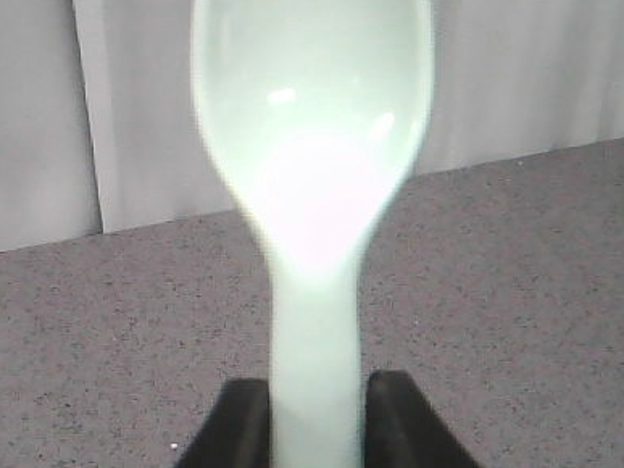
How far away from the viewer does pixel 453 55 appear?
31.33 inches

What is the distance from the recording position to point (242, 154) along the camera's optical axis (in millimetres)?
137

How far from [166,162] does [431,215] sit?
0.865 ft

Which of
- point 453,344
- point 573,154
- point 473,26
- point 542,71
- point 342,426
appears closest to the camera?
point 342,426

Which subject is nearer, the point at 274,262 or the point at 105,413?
the point at 274,262

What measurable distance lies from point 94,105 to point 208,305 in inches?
7.65

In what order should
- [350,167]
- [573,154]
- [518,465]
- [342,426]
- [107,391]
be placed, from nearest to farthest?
[342,426] < [350,167] < [518,465] < [107,391] < [573,154]

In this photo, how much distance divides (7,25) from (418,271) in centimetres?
40.0

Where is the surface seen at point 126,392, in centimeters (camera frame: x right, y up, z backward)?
(-14.1, -12.1, -61.0)

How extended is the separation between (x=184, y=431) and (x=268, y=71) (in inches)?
18.65

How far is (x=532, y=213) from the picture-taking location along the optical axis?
2.634 ft

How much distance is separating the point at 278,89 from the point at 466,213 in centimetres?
66.9

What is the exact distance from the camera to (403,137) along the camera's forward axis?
0.14 meters

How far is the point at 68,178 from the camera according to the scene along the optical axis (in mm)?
717

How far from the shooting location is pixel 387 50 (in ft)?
0.49

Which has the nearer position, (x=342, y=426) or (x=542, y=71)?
(x=342, y=426)

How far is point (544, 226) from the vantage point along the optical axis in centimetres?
78.6

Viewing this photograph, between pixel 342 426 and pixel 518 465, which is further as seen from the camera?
pixel 518 465

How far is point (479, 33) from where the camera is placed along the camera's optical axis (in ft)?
2.59

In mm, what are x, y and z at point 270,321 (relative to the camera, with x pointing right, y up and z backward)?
(-35, -74, -674)

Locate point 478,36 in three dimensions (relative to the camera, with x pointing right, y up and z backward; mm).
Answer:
(164, 196, -791)

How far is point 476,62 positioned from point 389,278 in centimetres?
25.0

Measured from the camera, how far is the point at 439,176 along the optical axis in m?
0.85
